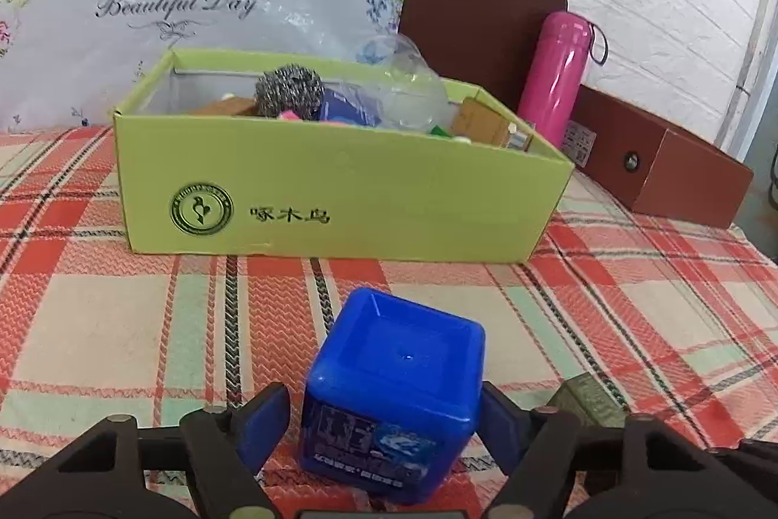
Input: I want the one farther from the camera, the floral plastic bag located at (x=191, y=7) or the long brown box located at (x=664, y=160).
1. the floral plastic bag
2. the long brown box
Output: 2. the long brown box
Input: Judging by the image, how wide do you think the blue cube-shaped container located at (x=396, y=390) is?
1. 51 millimetres
2. 95 millimetres
Output: 1. 51 millimetres
Input: How far does the camera sit from the blue cube-shaped container located at (x=396, y=390)?
1. 242 millimetres
2. 122 millimetres
3. 62 millimetres
4. 31 millimetres
Output: 2. 122 millimetres
Input: What distance is the pink bottle located at (x=553, y=76) from the camera at?
1. 626 millimetres
2. 434 millimetres
3. 1303 millimetres
4. 903 millimetres
Output: 2. 434 millimetres
Input: Please determine how far apart the long brown box located at (x=664, y=160) and the floral plastic bag located at (x=191, y=7) are.
1. 538 millimetres
2. 1583 millimetres
3. 923 millimetres
Output: 1. 538 millimetres
